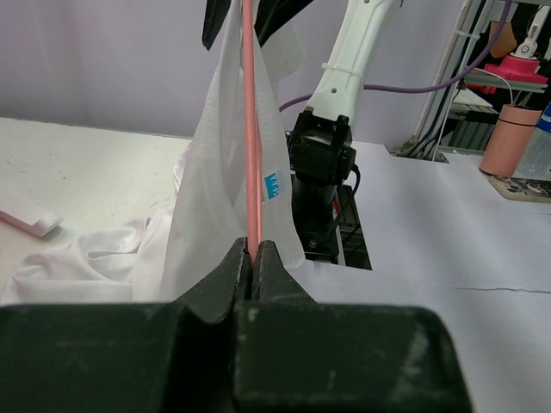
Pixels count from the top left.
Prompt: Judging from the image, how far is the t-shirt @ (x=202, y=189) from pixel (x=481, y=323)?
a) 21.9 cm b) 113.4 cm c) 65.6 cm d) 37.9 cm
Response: d) 37.9 cm

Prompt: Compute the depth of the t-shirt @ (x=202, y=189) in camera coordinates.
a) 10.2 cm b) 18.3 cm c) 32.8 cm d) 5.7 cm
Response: b) 18.3 cm

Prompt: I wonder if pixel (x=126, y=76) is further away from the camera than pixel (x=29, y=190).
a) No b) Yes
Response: b) Yes

